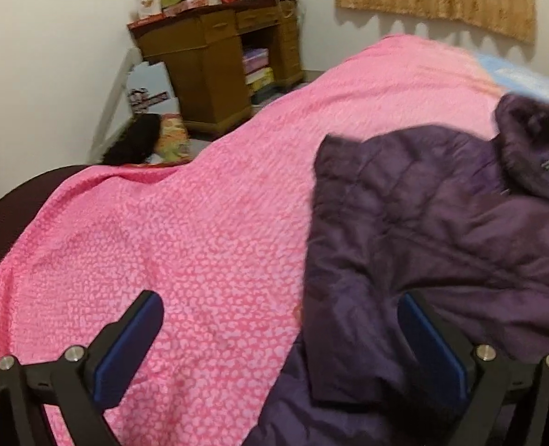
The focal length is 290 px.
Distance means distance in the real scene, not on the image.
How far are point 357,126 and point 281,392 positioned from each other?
294 mm

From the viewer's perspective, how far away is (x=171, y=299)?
0.558 ft

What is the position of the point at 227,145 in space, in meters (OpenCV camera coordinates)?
(-0.053, -0.087, 0.304)

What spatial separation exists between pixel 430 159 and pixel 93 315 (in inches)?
11.41

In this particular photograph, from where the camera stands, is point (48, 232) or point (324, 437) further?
point (48, 232)

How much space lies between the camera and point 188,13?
1.01 meters

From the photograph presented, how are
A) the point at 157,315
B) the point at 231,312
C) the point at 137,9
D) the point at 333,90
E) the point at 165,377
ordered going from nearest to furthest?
the point at 157,315 → the point at 165,377 → the point at 231,312 → the point at 333,90 → the point at 137,9

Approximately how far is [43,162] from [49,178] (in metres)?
1.13

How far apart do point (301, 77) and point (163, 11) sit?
47.88 inches

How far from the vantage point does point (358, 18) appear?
4.980ft

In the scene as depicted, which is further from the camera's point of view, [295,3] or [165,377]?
[295,3]

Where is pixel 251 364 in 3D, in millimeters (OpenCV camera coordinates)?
(-13, 82, 147)

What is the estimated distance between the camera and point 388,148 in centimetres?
21.5

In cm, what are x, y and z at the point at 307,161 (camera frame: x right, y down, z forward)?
(3.1, -5.9, 26.2)

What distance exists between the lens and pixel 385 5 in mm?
1316

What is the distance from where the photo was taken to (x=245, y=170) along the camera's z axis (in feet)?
0.86

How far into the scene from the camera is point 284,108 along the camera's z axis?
0.37 m

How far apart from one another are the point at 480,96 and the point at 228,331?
1.959 feet

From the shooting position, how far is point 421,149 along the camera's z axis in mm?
217

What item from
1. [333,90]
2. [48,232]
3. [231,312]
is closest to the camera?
[231,312]

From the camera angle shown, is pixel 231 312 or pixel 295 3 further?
pixel 295 3

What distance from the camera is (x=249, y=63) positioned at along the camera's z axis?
4.890ft

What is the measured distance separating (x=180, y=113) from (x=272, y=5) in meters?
0.92
